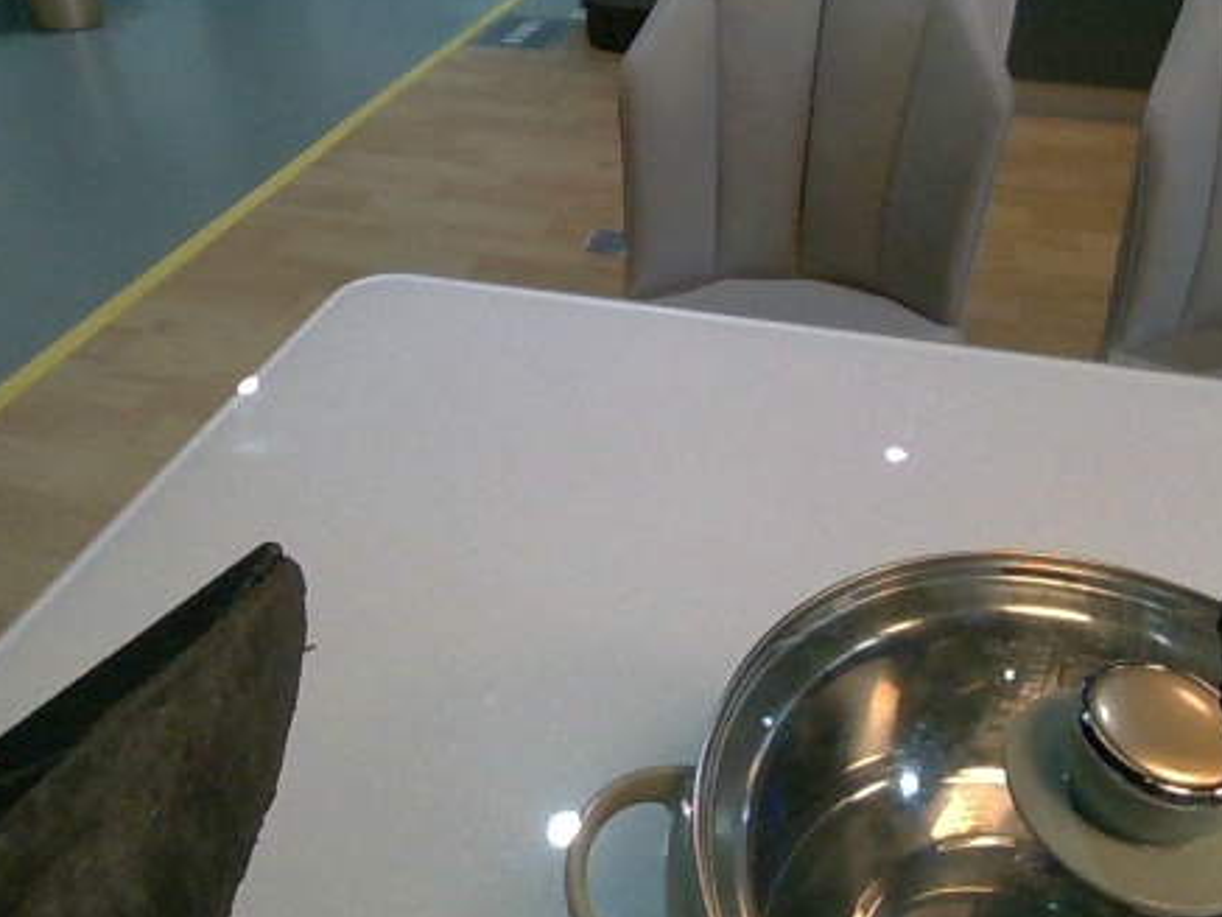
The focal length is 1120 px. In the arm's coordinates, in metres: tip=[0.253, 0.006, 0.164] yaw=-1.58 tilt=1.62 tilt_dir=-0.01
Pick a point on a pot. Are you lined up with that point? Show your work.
Pot: pixel (859, 865)
Where the gripper would land, going straight down: below the image
Gap right in the image ≈ 0.070 m
Gap up in the image ≈ 0.181 m
Image right, in the arm's axes = (cos(yaw), sin(yaw)) = (cos(-1.58), sin(-1.58)) = (-0.009, -1.000)
Image up, in the arm's axes = (-sin(yaw), cos(yaw)) = (1.000, -0.009)
Move = gap right * image right + gap up * image up = 0.070 * (-0.009, -1.000) + 0.181 * (1.000, -0.009) = (0.180, -0.072) m
Target = tip + move = (0.253, 0.006) + (0.180, -0.072) = (0.433, -0.066) m
Distance to move = sqrt(0.180^2 + (-0.072)^2) = 0.194 m
Lined up (within 0.02 m)? 0.194 >= 0.02, so no
